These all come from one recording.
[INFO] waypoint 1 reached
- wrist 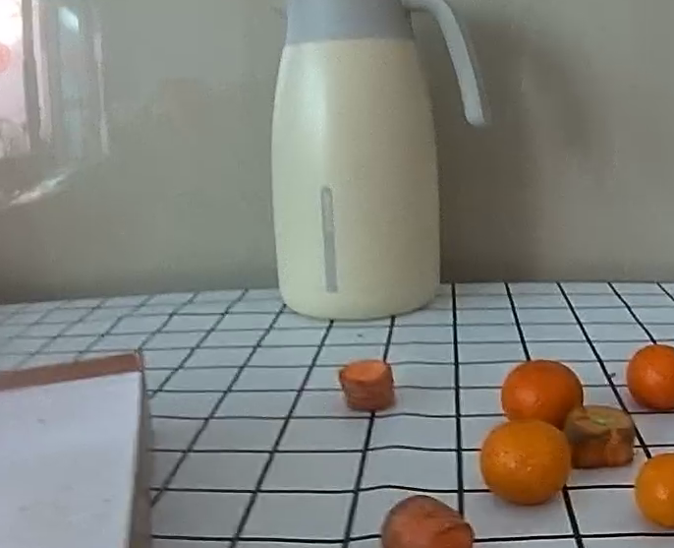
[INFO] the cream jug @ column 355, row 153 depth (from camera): 540 mm
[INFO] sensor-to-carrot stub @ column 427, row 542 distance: 241 mm
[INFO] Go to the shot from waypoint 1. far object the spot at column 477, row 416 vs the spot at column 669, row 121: The spot at column 669, row 121
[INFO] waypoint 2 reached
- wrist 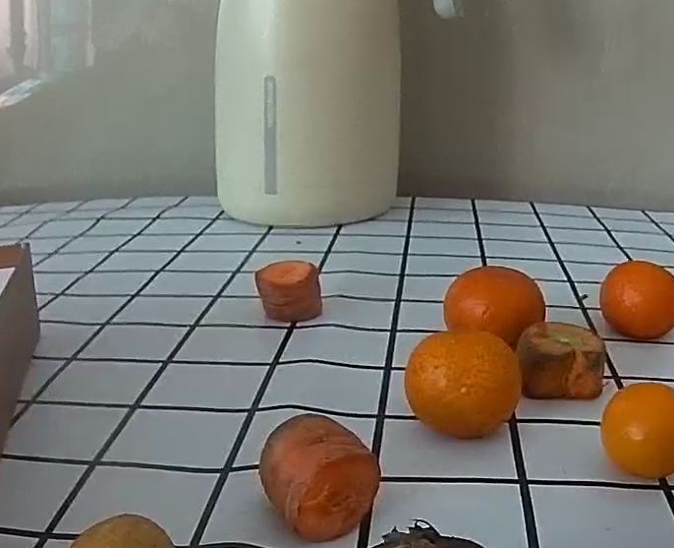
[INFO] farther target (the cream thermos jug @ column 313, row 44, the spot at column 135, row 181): The spot at column 135, row 181
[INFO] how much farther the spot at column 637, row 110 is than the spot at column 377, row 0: 99 mm
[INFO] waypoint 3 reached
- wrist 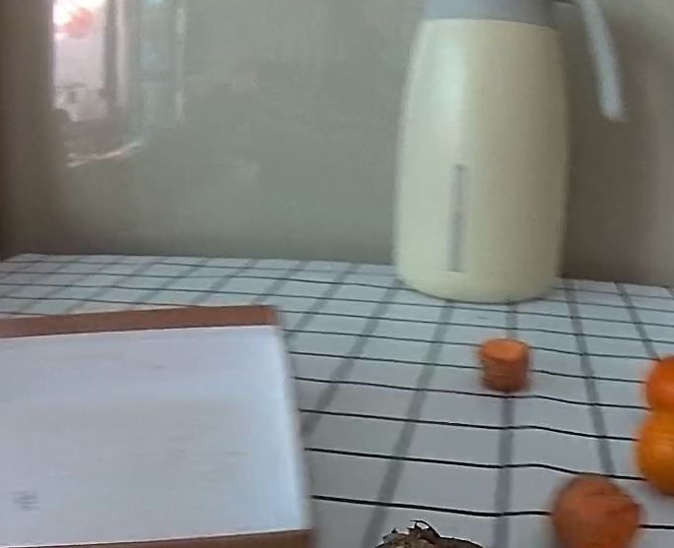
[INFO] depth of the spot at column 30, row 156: 774 mm
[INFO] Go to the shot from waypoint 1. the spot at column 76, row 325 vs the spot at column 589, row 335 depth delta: 112 mm
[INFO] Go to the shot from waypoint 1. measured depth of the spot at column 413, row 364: 471 mm
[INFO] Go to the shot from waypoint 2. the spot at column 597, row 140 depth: 591 mm
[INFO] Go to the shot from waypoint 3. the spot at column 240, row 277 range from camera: 623 mm
